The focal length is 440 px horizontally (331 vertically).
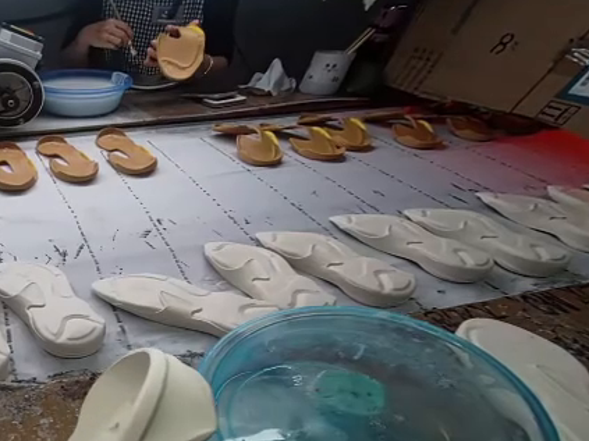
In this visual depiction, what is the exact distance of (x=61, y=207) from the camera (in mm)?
728

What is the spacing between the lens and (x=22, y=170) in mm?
825

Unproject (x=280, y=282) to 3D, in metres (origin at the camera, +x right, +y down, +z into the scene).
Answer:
(-0.007, 0.095, 0.617)

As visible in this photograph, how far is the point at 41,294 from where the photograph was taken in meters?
0.465

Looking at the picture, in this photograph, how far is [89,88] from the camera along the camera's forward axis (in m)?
1.161

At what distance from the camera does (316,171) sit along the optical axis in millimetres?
1091

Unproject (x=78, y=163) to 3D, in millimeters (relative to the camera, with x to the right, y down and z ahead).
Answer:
(-391, -176, 892)

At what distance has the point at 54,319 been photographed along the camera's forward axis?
42.3 centimetres

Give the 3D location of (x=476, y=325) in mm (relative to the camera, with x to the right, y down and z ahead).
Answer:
(186, 156, 614)

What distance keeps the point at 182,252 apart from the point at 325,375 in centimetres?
33.2

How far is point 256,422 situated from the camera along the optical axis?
370mm

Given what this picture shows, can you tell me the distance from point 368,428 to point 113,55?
55.77 inches

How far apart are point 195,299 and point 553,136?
44.78 inches

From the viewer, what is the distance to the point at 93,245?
2.094 ft

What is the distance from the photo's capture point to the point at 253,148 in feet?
3.629
